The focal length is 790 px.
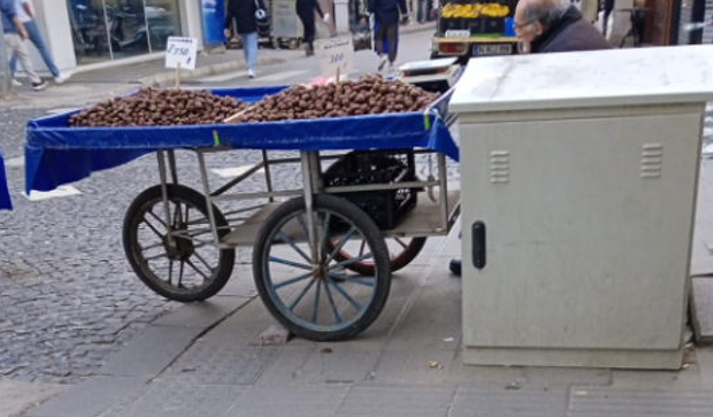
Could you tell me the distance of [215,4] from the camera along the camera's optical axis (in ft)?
69.6

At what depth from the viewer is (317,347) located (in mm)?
4124

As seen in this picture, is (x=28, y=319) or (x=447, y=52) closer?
(x=28, y=319)

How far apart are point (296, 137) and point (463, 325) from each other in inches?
47.1

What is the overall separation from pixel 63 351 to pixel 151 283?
67 centimetres

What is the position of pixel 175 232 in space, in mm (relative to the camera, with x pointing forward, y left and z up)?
(4736, 1085, -145)

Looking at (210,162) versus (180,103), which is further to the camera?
(210,162)

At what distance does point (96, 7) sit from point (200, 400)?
49.1 ft

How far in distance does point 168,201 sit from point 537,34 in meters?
2.41

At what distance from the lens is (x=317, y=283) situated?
418 centimetres

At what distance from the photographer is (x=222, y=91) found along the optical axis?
517cm

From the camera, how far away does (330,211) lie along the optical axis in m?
3.99

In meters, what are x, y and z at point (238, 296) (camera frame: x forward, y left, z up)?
(5.03, 0.75, -0.56)

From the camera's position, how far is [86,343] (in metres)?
4.48

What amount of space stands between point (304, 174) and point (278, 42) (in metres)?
18.5

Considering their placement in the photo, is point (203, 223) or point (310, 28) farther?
point (310, 28)

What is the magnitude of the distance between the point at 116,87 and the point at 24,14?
1.89 m

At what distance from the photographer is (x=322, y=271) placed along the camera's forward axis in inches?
164

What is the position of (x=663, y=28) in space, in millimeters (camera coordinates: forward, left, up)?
(14451, -5678, 3322)

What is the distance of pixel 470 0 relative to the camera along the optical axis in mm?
12995

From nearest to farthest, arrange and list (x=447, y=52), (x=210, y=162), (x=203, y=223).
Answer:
(x=203, y=223) → (x=210, y=162) → (x=447, y=52)

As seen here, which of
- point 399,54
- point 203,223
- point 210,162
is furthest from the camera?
point 399,54

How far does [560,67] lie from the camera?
359cm
